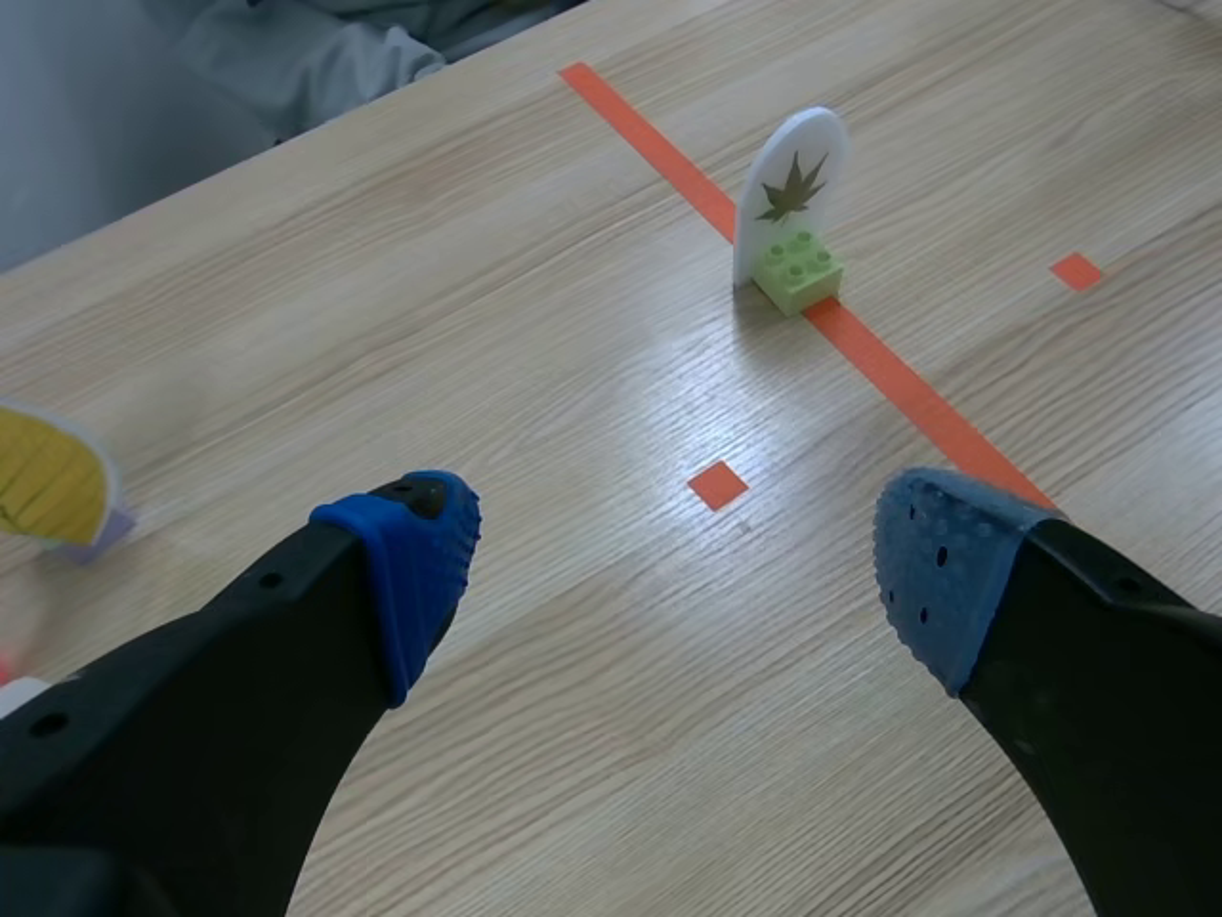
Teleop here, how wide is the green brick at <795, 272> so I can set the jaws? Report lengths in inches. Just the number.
1.4
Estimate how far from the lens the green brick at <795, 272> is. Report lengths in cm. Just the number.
36.8
